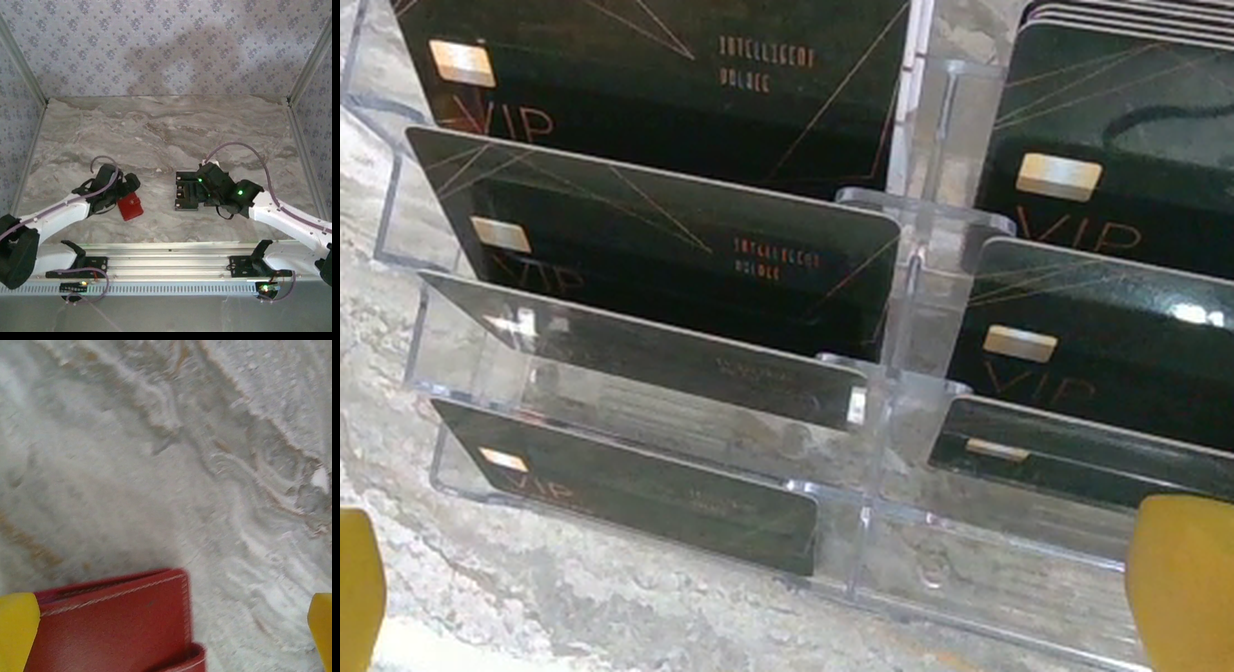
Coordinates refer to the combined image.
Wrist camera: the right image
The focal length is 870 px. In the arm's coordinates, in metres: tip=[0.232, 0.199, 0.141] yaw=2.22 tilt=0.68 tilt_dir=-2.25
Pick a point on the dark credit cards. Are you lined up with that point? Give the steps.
Dark credit cards: at (677, 82)
Going straight down, the gripper lands at: (851, 466)
Gap right in the picture ≈ -0.017 m
Gap up in the picture ≈ 0.065 m
Picture right, in the arm's axes = (cos(yaw), sin(yaw)) = (cos(2.22), sin(2.22)) = (-0.605, 0.797)
Picture up, in the arm's axes = (-sin(yaw), cos(yaw)) = (-0.797, -0.605)
Move = gap right × picture right + gap up × picture up = -0.017 × (-0.605, 0.797) + 0.065 × (-0.797, -0.605) = (-0.042, -0.053) m
Goal = tip + move = (0.232, 0.199) + (-0.042, -0.053) = (0.190, 0.146) m
Distance to move = √((-0.042)² + (-0.053)²) = 0.068 m
Lined up (within 0.02 m)? 0.068 ≥ 0.02, so no
